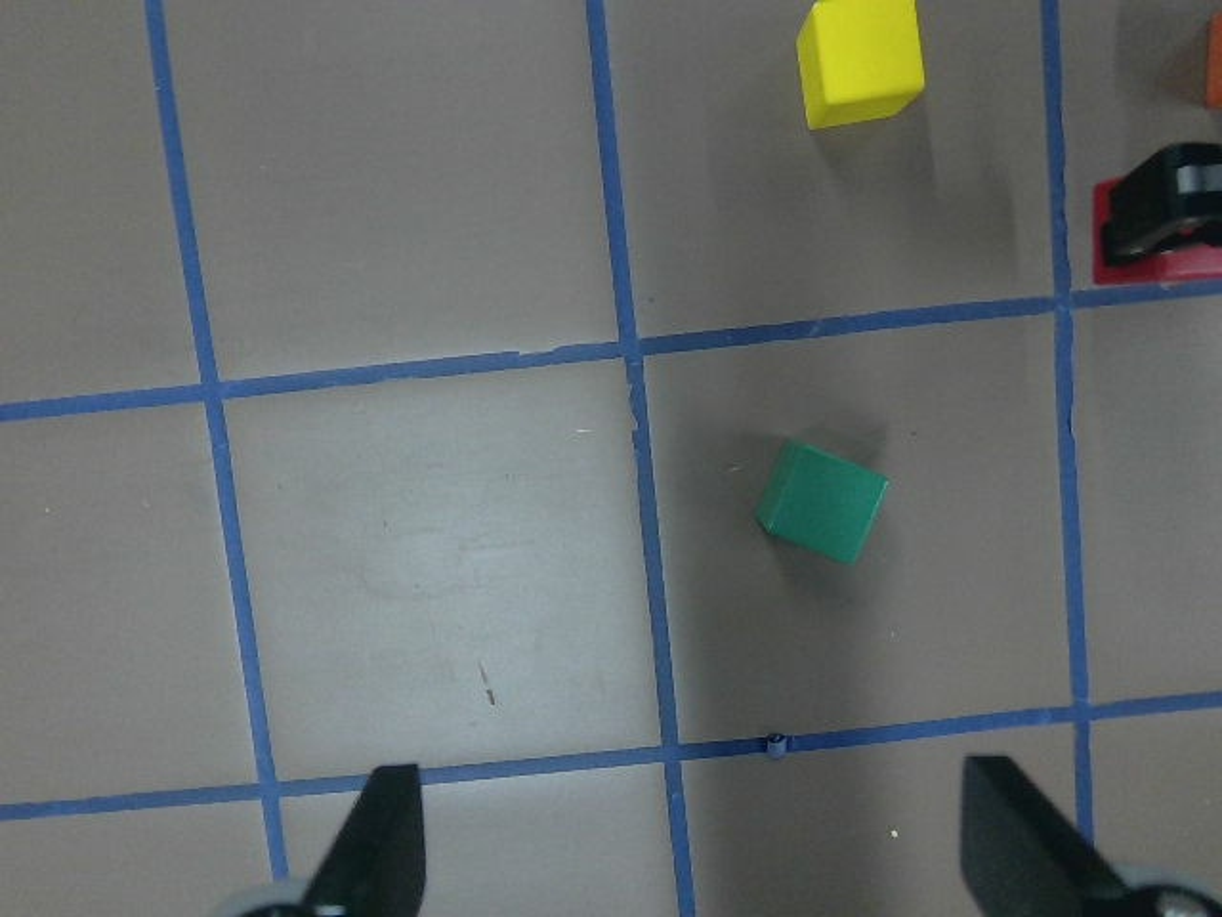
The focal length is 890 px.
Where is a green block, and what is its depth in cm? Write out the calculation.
Position in the image: (821, 501)
Edges: (770, 481), (871, 523)
Size in the image = √((871 − 770)² + (523 − 481)²) = 109 px
True size ≈ 5.5 cm
Distance = focal length × true size / size in the image = 890 × 5.5 / 109 = 44.9 cm
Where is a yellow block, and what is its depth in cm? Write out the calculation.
Position in the image: (860, 46)
Edges: (801, 66), (918, 52)
Size in the image = √((918 − 801)² + (66 − 52)²) = 118 px
True size ≈ 5.7 cm
Distance = focal length × true size / size in the image = 890 × 5.7 / 118 = 43.0 cm
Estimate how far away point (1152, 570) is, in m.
0.506
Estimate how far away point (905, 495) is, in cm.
50.2
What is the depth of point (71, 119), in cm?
48.4
